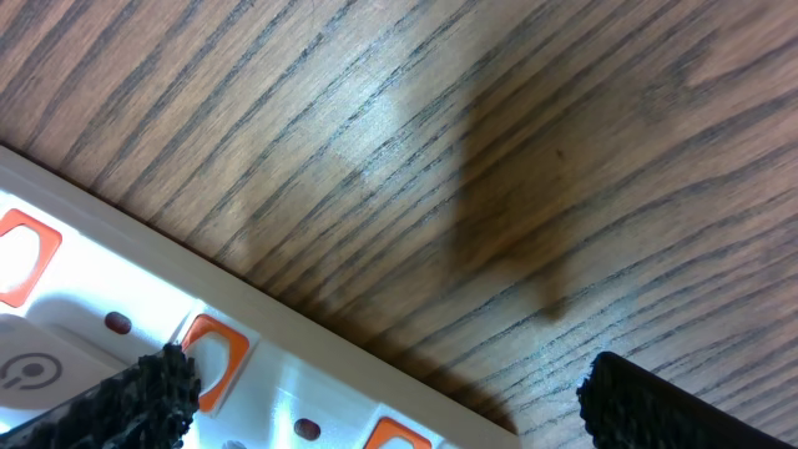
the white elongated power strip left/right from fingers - left: 2.4 centimeters
